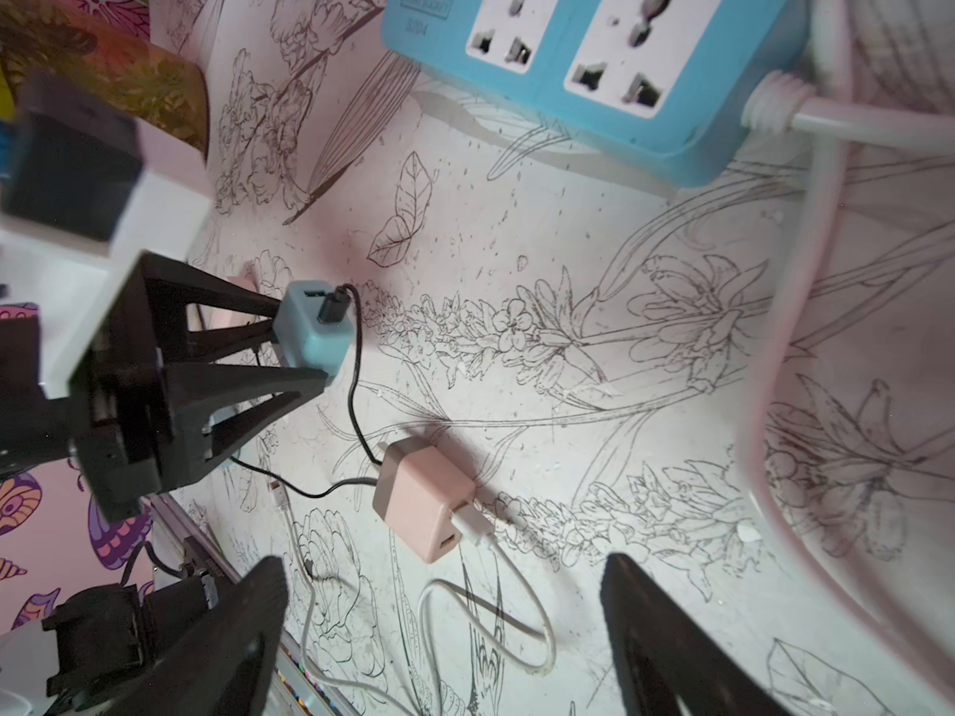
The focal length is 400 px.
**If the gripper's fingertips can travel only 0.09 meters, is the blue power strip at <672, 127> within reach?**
no

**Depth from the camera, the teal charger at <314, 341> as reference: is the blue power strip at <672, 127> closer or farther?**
closer

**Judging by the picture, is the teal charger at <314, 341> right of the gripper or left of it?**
left

